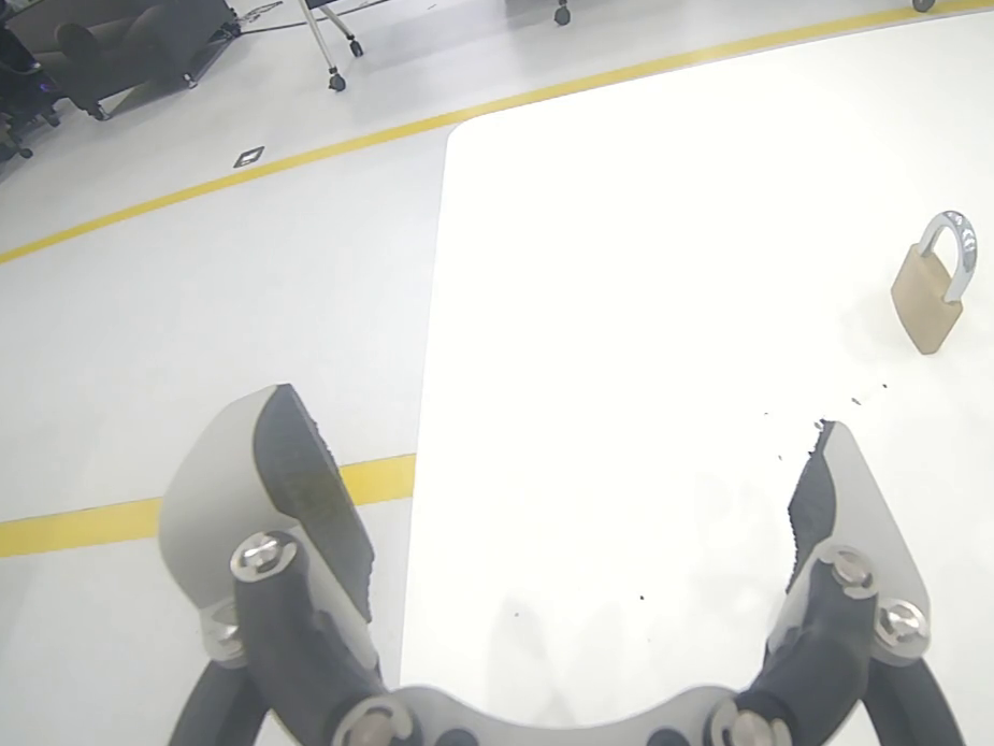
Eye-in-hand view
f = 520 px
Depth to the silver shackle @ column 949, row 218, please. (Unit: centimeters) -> Looks like 21.6 cm.
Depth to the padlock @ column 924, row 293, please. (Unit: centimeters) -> Looks like 23.8 cm.
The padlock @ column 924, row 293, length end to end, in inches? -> About 2.4 in, I think.
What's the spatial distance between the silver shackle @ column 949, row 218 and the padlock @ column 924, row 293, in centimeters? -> About 3.6 cm apart.
